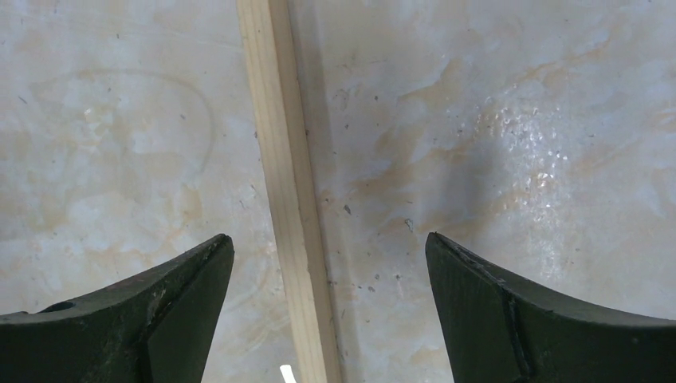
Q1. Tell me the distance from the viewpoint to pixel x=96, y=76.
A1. 188 millimeters, roughly.

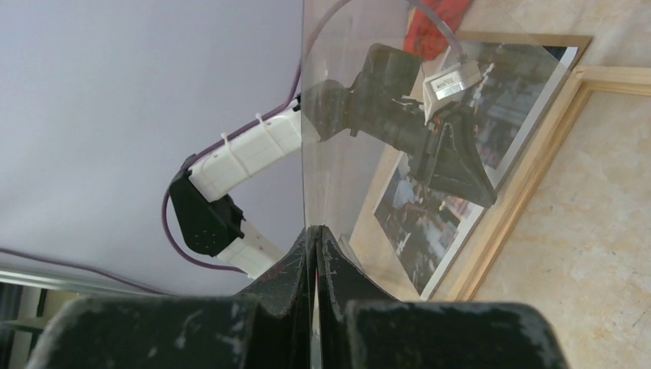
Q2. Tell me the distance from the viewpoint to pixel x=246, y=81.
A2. 771 millimeters, roughly.

